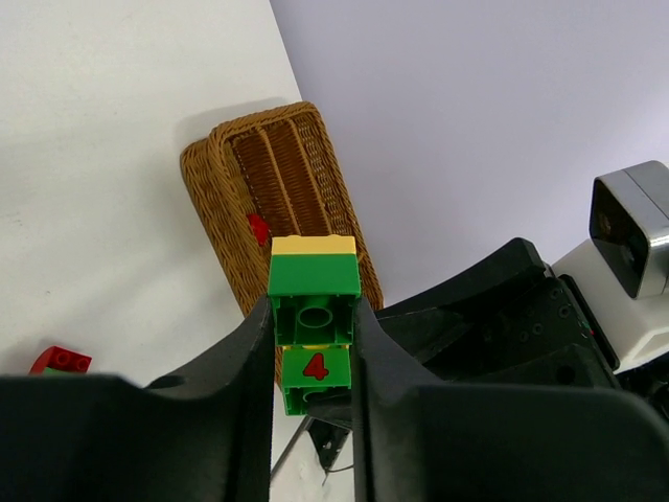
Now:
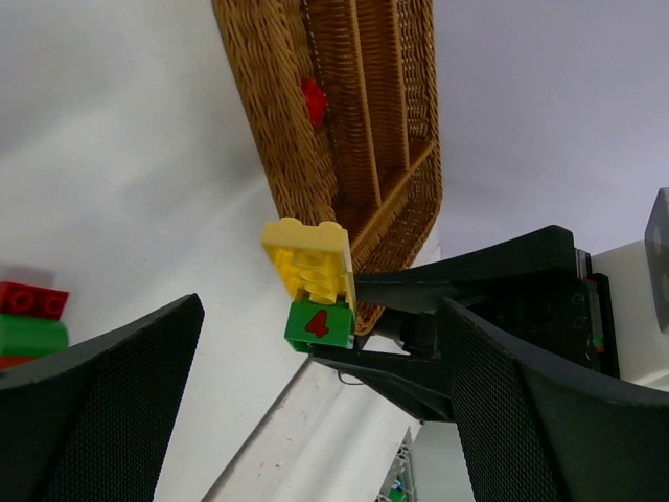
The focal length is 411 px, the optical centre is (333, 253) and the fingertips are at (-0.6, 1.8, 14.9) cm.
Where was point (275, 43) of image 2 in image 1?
[224, 189]
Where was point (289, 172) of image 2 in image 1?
[245, 277]
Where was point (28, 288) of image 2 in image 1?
[66, 351]
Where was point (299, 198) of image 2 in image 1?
[256, 295]
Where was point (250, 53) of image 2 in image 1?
[209, 200]
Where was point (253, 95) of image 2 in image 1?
[214, 227]
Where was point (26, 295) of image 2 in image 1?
[65, 354]
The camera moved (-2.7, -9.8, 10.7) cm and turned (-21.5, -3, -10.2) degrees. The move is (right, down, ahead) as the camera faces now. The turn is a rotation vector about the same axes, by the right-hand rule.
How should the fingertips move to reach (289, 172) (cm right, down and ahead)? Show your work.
Same point in image 1: (245, 277)
Lens distortion: small
With the camera's turn undone = (245, 277) rotated by (21.5, 3, 10.2) degrees = (274, 104)
Shift in y = 104 - 172 = -68 px
Pixels from centre = 104 - 253 = -149 px
Depth = (focal length · move down - pixels from centre · move ahead) / shift = (411 · (-9.8) - (-149) · 10.7) / (-68) = (-4027.8 - (-1594.3)) / (-68) = -2433.5 / (-68) = 35.8 cm
Right of the camera = (x - centre x) · depth / focal length = (289 - 333) · 35.8 / 411 = -3.8 cm
Down from the camera = (y - centre y) · depth / focal length = (172 - 253) · 35.8 / 411 = -7.1 cm
From the fingertips = (right, down, depth) - fingertips = (-3.8, -7.1, 35.8) - (-0.6, 1.8, 14.9) = (-3.2, -8.9, 20.9) cm
If I closed now, would that point be between the fingertips? no
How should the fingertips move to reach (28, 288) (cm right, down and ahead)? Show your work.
Same point in image 1: (66, 351)
Lens distortion: small
With the camera's turn undone = (66, 351) rotated by (21.5, 3, 10.2) degrees = (96, 149)
Shift in y = 149 - 288 = -139 px
Pixels from centre = 149 - 253 = -104 px
Depth = (focal length · move down - pixels from centre · move ahead) / shift = (411 · (-9.8) - (-104) · 10.7) / (-139) = (-4027.8 - (-1112.8)) / (-139) = -2915 / (-139) = 21.0 cm
Right of the camera ≈ -15.8 cm
Down from the camera ≈ 1.8 cm
From the fingertips = (right, down, depth) - fingertips = (-15.8, 1.8, 21.0) - (-0.6, 1.8, 14.9) = (-15.2, 0.0, 6.1) cm
If I closed now, would that point be between the fingertips? no
